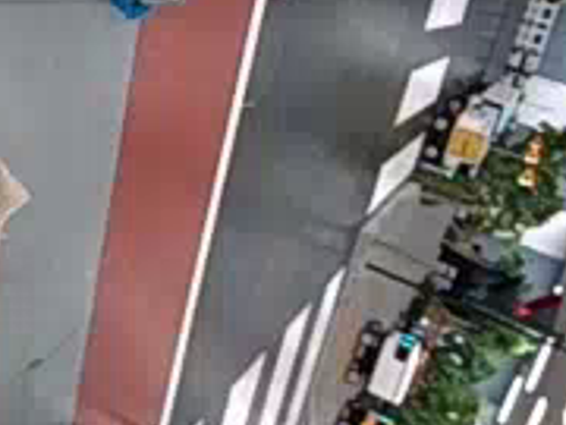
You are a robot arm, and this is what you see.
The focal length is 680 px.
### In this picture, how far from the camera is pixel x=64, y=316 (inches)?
I'd estimate 92.3 in.

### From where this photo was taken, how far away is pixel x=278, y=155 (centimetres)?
381.6 cm from the camera.

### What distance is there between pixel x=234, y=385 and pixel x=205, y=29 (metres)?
Close to 2.789 m.

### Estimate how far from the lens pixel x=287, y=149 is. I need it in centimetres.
392.1 cm or so.

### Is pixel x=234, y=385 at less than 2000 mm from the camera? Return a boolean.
false

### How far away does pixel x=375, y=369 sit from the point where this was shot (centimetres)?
836.7 cm or so.

